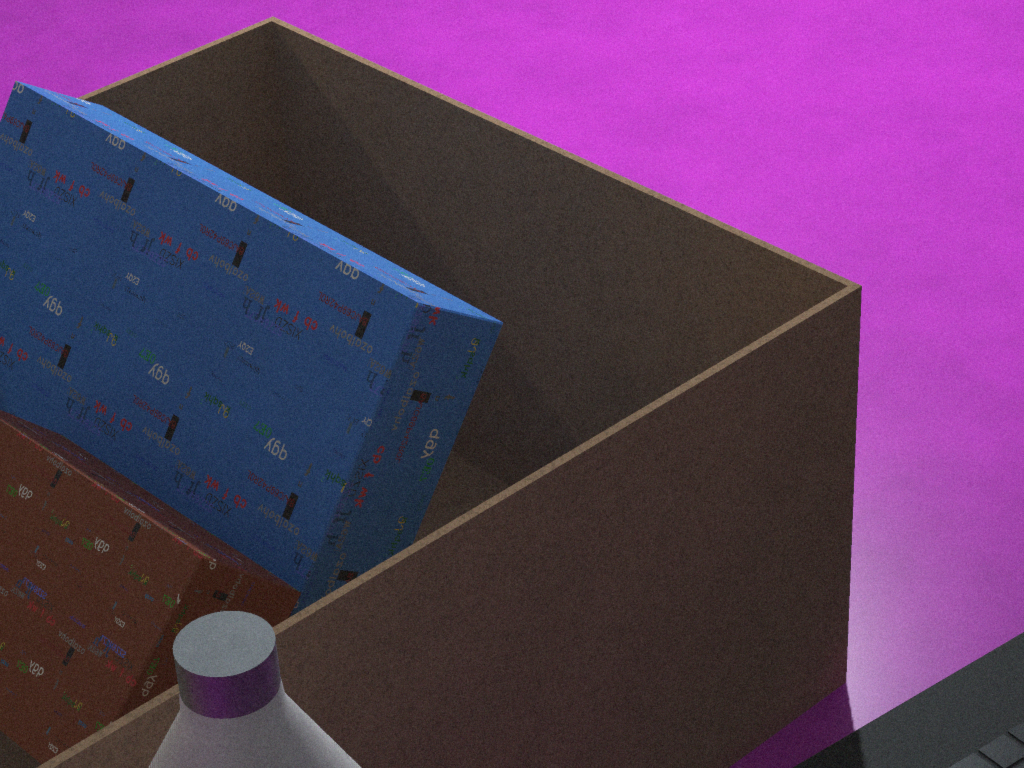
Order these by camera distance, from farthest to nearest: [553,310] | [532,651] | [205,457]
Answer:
[553,310] → [205,457] → [532,651]

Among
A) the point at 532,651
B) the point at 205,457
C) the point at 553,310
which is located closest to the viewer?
the point at 532,651

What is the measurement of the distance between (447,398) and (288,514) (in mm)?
81

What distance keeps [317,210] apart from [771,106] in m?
0.437

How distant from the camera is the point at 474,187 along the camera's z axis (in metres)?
1.203

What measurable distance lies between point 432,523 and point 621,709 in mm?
262

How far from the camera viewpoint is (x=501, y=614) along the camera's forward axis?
94.4 centimetres

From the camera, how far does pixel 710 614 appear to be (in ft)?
3.439

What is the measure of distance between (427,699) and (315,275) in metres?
0.188

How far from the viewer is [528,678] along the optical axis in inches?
38.30

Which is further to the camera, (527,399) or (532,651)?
(527,399)

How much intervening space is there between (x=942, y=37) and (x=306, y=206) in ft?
1.931

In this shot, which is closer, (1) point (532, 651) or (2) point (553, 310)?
(1) point (532, 651)

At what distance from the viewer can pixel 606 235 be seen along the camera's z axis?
1.140 meters

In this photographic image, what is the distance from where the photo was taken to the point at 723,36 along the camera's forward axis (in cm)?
173.4

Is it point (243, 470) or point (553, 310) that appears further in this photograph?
point (553, 310)

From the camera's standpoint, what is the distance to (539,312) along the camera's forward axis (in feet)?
3.958

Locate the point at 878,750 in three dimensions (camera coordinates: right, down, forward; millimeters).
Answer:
(165, 165, 1096)

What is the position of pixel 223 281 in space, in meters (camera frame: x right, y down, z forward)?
(-0.123, -0.044, 1.041)

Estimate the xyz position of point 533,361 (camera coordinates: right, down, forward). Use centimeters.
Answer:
(1.1, -1.1, 122.8)

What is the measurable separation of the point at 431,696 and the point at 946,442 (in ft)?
1.541

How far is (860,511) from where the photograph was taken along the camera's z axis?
126.4 cm

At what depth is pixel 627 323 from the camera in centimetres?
115.7
